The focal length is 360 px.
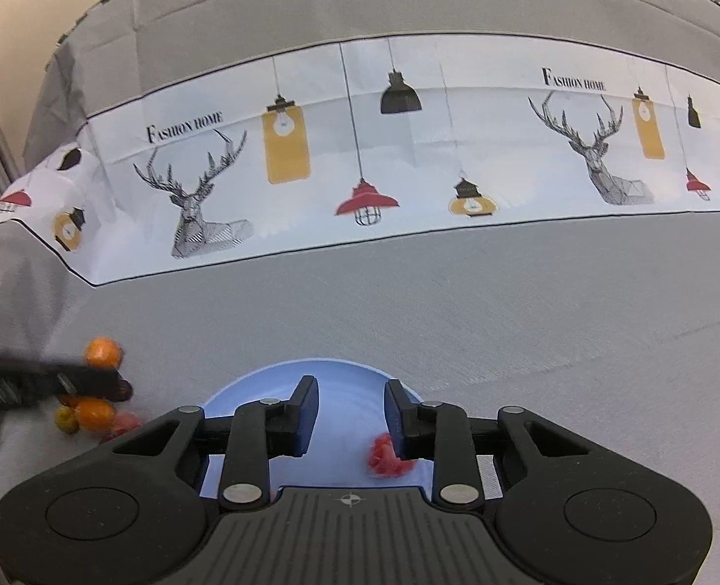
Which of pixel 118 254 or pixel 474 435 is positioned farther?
pixel 118 254

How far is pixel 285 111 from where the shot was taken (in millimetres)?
476

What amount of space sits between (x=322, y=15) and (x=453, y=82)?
215 millimetres

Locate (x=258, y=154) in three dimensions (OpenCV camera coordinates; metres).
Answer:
(-0.144, -0.197, 0.490)

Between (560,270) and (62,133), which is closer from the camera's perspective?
(560,270)

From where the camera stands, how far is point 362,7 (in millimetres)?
417

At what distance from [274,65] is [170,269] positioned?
32.4 cm

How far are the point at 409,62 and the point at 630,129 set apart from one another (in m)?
0.393

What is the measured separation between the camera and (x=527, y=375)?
0.896 ft

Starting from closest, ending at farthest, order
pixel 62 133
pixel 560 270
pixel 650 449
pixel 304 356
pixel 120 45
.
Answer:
pixel 650 449, pixel 304 356, pixel 560 270, pixel 120 45, pixel 62 133

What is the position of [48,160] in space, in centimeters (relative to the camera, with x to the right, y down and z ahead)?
(-57.8, -25.1, 47.0)

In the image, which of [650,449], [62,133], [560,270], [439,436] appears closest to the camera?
[439,436]

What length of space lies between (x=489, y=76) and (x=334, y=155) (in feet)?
0.857

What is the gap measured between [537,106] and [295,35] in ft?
1.220

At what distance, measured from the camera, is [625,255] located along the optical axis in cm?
35.7

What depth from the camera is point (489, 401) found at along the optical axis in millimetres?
262

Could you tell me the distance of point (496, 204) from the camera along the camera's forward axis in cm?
45.1

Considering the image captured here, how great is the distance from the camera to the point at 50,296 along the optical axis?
0.370 metres

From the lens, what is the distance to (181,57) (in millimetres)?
431

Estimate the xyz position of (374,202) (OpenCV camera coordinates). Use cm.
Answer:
(1.8, -11.7, 47.1)

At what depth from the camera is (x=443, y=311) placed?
33.7 centimetres

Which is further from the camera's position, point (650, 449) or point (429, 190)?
point (429, 190)

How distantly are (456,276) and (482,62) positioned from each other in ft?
1.117
